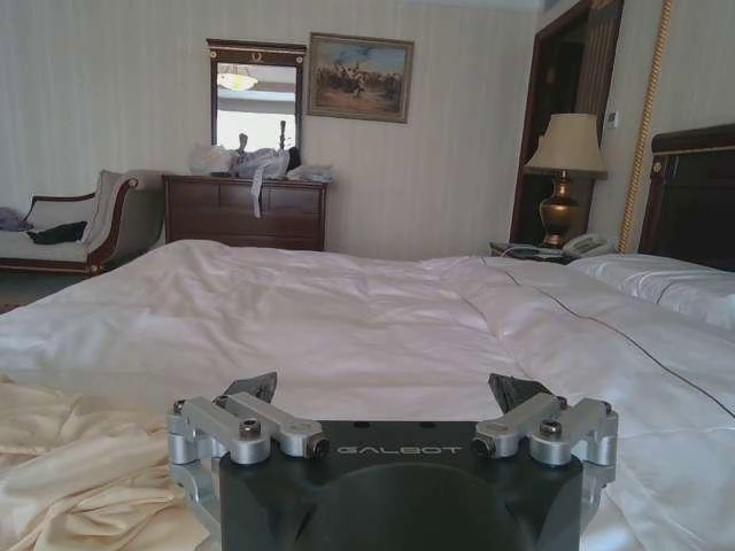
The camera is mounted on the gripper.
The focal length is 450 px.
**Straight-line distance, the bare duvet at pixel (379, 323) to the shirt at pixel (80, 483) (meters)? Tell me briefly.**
Approximately 0.70 meters.

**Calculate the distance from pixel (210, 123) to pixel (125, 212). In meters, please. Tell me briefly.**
approx 1.05 meters

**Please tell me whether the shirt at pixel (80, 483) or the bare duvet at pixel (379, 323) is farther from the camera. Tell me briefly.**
The bare duvet is more distant.

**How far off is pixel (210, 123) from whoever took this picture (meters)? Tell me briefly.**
Its depth is about 3.58 meters.

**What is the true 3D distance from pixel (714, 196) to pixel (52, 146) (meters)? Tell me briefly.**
Around 4.34 meters, point to point.

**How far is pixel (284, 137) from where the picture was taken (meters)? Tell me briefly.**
It's 3.60 meters away.

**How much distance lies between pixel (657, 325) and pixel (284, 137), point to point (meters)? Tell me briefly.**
Roughly 3.23 meters.

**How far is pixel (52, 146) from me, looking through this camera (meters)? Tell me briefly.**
It's roughly 3.58 meters from the lens.

